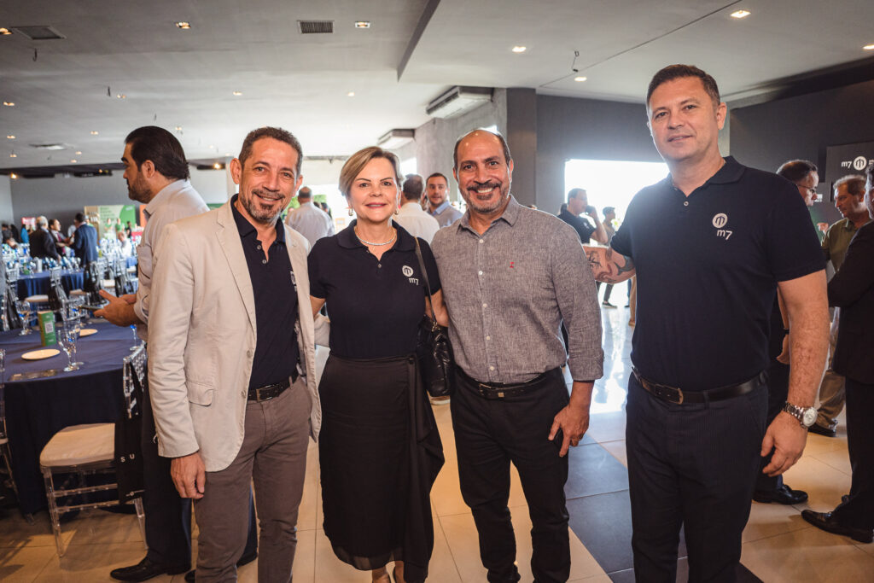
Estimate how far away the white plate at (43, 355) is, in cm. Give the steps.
Edge pixels: (21, 357), (60, 350)
Real size ~ 24.5 cm
Apparent size = sqrt((60 - 21)**2 + (357 - 350)**2) = 40 px
Focal length ~ 500 px
Distance = focal length * real size / apparent size = 500 * 24.5 / 40 = 306.2 cm
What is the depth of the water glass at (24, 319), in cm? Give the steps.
Edge pixels: (23, 300), (26, 334)
Real size ~ 26.2 cm
Apparent size = sqrt((26 - 23)**2 + (334 - 300)**2) = 34 px
Distance = focal length * real size / apparent size = 500 * 26.2 / 34 = 385.3 cm
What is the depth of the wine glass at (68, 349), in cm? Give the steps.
Edge pixels: (67, 321), (70, 372)
Real size ~ 29.0 cm
Apparent size = sqrt((70 - 67)**2 + (372 - 321)**2) = 51 px
Distance = focal length * real size / apparent size = 500 * 29.0 / 51 = 284.3 cm
